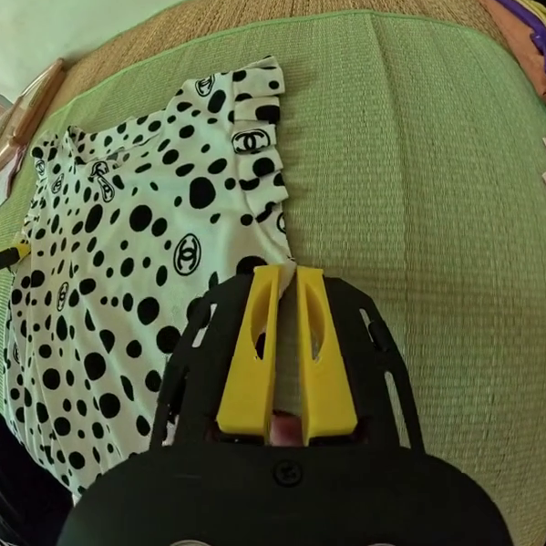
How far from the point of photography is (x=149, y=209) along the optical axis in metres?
0.25

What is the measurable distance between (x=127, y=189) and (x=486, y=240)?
375 mm

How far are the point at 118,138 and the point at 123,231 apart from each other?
6.40 inches

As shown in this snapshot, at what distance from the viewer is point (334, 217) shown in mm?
207

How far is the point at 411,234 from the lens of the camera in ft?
0.61

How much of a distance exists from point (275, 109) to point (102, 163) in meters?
0.24

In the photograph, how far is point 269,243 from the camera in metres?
0.21

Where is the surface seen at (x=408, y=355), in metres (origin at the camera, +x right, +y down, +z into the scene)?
(0.101, 0.062, 0.168)

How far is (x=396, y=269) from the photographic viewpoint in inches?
7.27

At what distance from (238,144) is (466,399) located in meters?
0.30

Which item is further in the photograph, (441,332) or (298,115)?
(298,115)

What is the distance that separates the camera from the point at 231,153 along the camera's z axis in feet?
0.77

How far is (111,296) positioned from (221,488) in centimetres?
27.3

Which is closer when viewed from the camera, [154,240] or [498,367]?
[498,367]

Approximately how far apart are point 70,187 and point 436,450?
0.55 meters

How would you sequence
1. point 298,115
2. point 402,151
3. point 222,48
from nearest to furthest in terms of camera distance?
point 402,151 < point 298,115 < point 222,48

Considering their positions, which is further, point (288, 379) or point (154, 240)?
point (154, 240)

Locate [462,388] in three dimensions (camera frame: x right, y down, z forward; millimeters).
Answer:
(146, 91, 151)

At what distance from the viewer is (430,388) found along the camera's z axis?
0.525 ft

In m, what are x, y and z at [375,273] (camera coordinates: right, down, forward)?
(0.080, 0.000, 0.189)

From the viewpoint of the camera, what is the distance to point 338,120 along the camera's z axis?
0.737 ft

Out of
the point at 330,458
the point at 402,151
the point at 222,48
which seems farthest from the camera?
the point at 222,48

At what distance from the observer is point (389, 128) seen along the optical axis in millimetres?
207
